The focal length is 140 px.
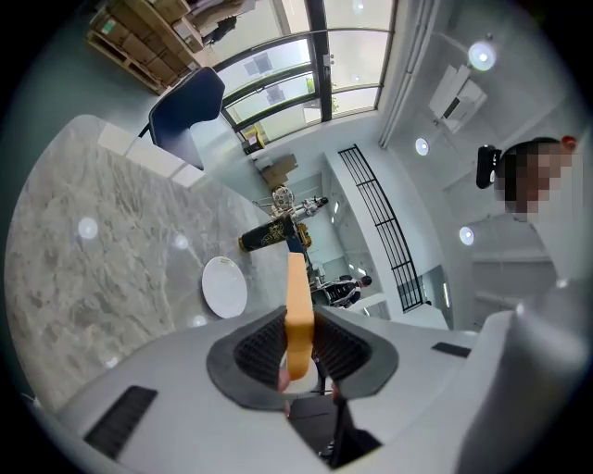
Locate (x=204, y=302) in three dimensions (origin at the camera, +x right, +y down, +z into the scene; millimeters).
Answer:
(-181, 127, 230)

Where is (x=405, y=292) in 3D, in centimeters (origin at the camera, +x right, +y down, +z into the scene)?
(350.9, 177.0, 370.5)

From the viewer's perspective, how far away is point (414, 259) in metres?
3.696

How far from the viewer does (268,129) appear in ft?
10.592

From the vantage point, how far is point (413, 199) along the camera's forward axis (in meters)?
3.827

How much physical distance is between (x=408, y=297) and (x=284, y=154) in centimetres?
606.7

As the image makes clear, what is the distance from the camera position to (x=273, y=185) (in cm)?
480.1

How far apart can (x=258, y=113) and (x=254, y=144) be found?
2.658 feet

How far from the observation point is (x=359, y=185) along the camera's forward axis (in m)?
4.202

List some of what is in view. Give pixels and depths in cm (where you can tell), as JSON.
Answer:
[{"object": "cup", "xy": [270, 235], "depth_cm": 42.0}, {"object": "slice", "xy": [297, 305]}, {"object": "plate", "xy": [224, 285], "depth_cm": 29.9}]

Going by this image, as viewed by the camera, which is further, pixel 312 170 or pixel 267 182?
pixel 312 170

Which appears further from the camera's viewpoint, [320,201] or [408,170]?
[408,170]

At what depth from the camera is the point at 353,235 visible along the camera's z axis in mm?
5169

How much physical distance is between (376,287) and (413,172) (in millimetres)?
4175

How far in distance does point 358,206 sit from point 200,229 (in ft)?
14.682

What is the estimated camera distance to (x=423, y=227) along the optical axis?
3.698 meters

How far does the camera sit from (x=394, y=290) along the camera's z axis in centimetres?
368.4

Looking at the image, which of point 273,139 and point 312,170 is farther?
point 312,170
